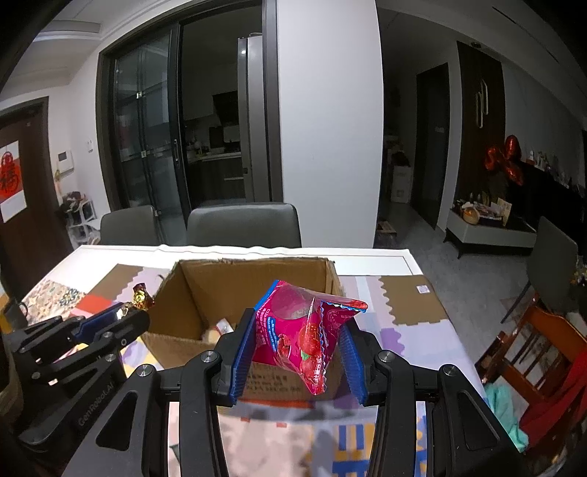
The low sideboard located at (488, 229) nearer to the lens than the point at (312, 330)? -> no
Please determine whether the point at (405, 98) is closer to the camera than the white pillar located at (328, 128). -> no
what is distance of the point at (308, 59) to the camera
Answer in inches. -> Maybe 36 inches.
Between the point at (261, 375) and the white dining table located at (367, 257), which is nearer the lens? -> Looks like the point at (261, 375).
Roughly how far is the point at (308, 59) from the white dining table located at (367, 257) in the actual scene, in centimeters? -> Somewhere around 114 centimeters.
